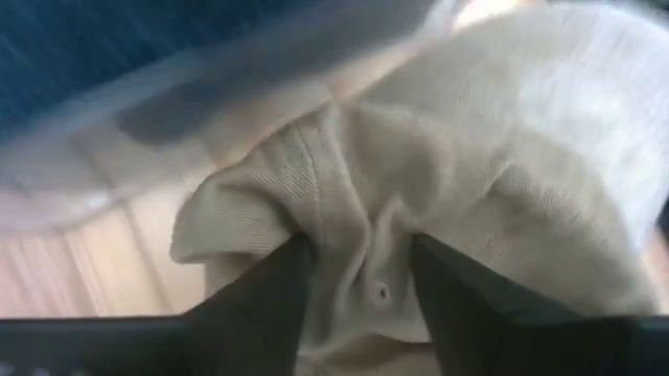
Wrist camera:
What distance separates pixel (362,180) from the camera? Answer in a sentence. Pixel (362,180) appears at a camera distance of 4.1in.
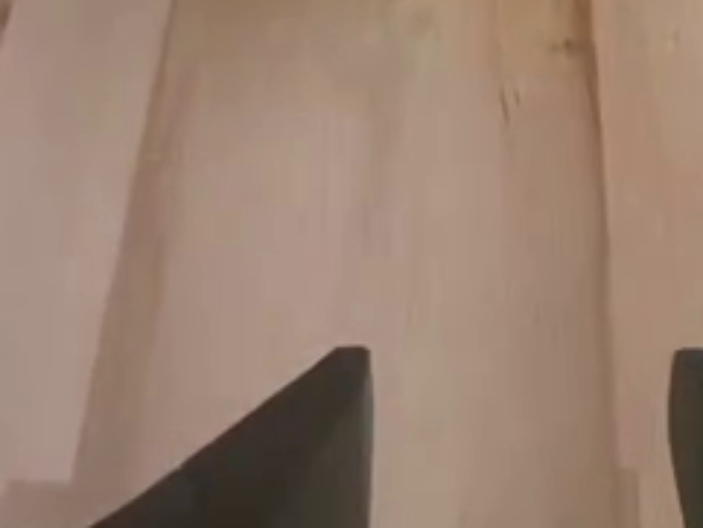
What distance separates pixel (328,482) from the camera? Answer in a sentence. Pixel (328,482) appears at a camera distance of 3.2in.
